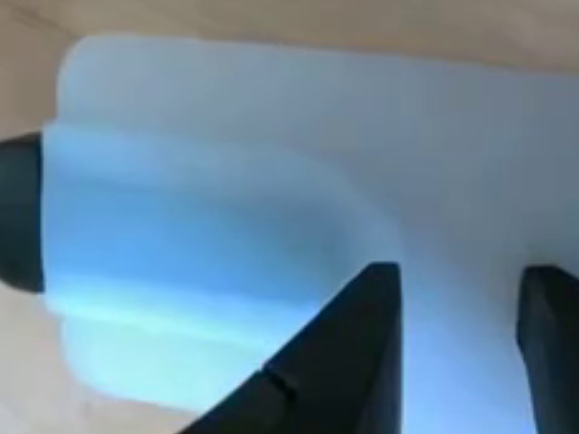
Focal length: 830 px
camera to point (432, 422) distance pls 11 cm or so.
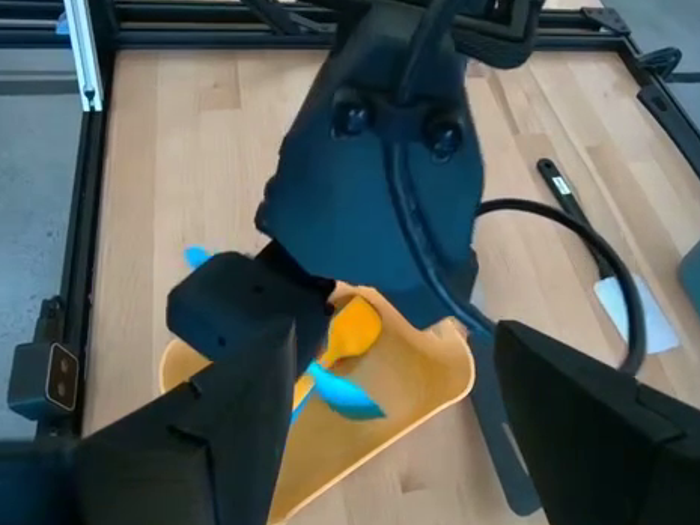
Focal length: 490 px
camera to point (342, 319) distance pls 41 cm or so.
